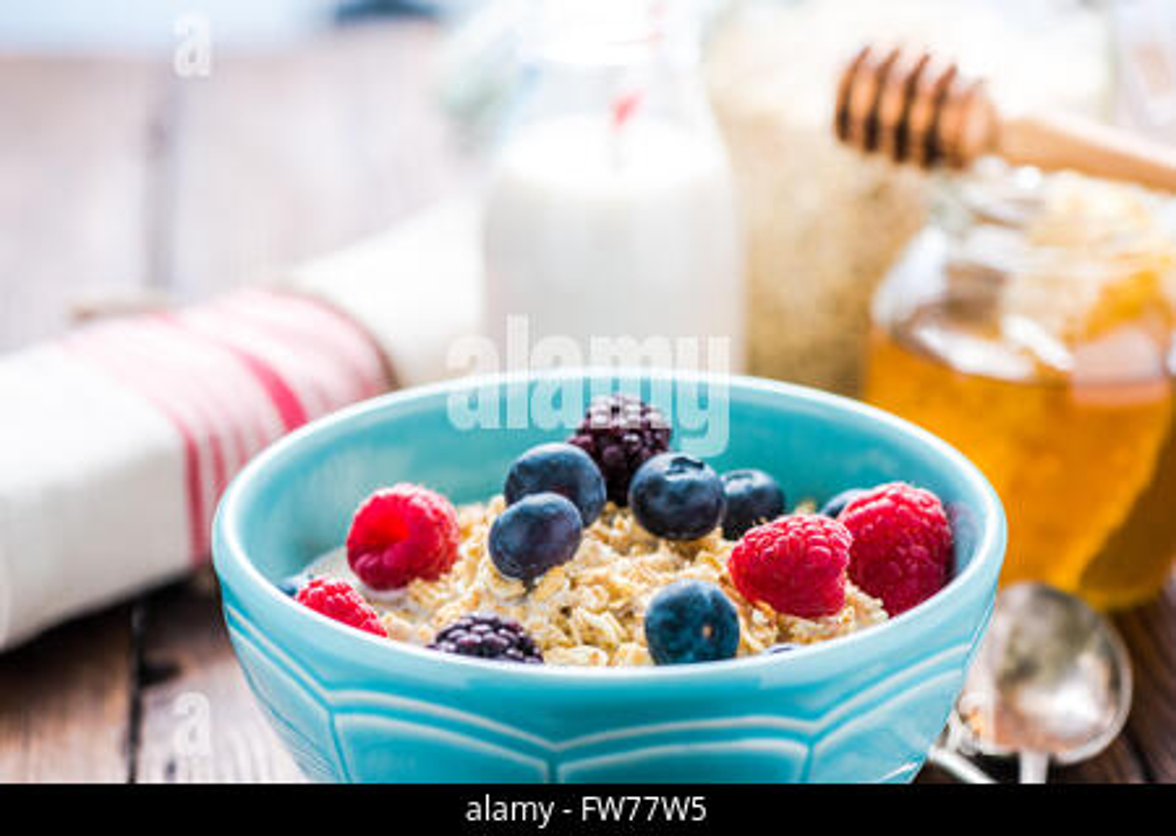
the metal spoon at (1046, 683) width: 1.5 in
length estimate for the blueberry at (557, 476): 0.7 in
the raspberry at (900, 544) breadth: 0.7 in
